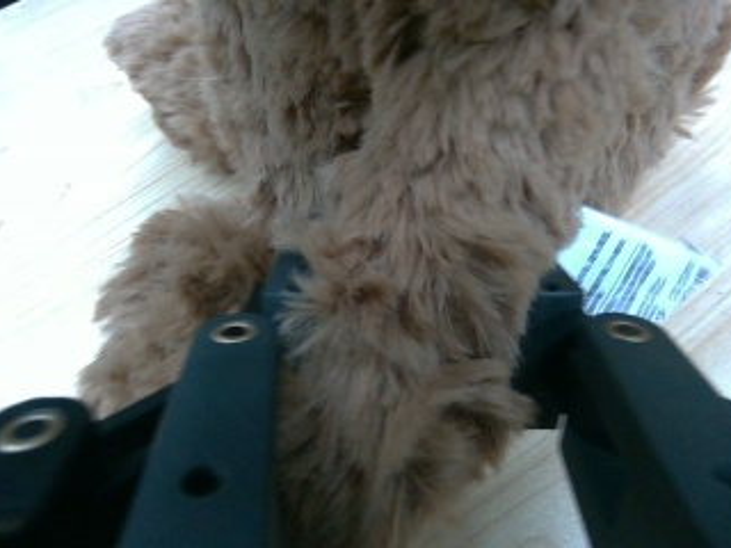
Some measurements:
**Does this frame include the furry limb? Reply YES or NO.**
YES.

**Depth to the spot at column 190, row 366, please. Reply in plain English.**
About 2.7 inches from the camera.

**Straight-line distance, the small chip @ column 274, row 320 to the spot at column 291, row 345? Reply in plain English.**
This photo doesn't show any small chip.

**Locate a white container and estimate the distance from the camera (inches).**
I don't see a white container.

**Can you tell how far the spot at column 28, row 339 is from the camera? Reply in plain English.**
It's roughly 7.1 inches from the lens.

